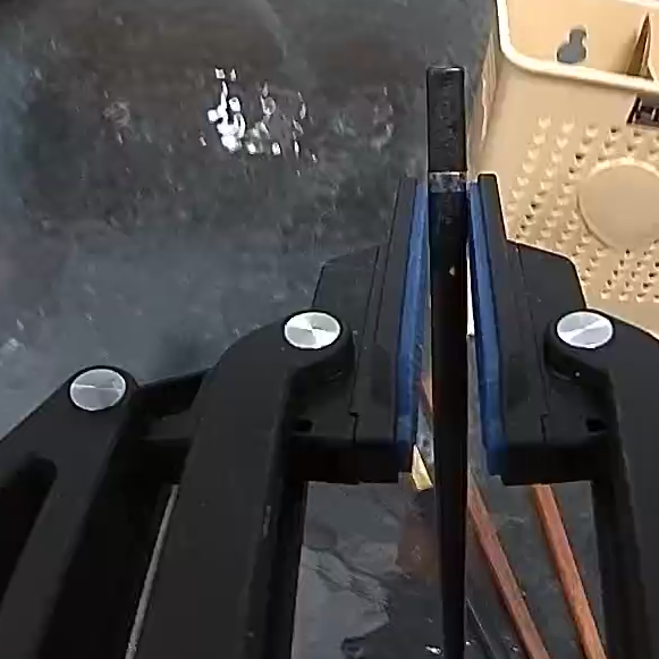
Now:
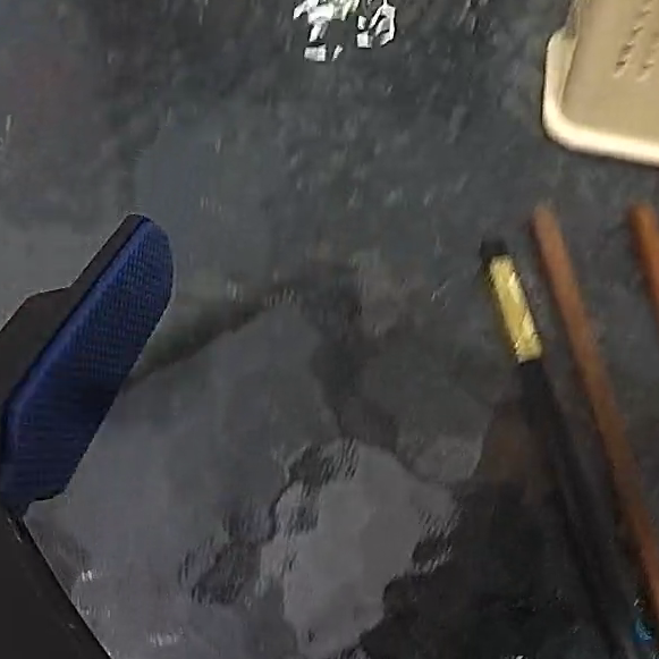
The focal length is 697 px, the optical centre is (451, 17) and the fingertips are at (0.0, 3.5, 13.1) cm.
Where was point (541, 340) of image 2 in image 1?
[433, 474]
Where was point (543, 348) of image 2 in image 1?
[435, 480]
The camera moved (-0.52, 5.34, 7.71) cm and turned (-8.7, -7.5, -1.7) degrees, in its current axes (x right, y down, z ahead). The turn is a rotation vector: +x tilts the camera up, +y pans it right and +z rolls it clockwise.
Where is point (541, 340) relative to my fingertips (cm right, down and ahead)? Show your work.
In image 1: (433, 474)
Lens distortion: too large to triangulate
Depth ≈ 18.6 cm
Right of the camera ≈ 2.6 cm
Down from the camera ≈ 9.4 cm
Offset = (right, down, depth) − fingertips = (2.6, 9.4, 18.6) − (0.0, 3.5, 13.1) = (2.6, 5.9, 5.5) cm
Between the fingers? no
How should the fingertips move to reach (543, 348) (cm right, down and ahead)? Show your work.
In image 1: (435, 480)
Lens distortion: too large to triangulate
Depth ≈ 18.4 cm
Right of the camera ≈ 2.7 cm
Down from the camera ≈ 9.6 cm
Offset = (right, down, depth) − fingertips = (2.7, 9.6, 18.4) − (0.0, 3.5, 13.1) = (2.7, 6.1, 5.3) cm
Between the fingers? no
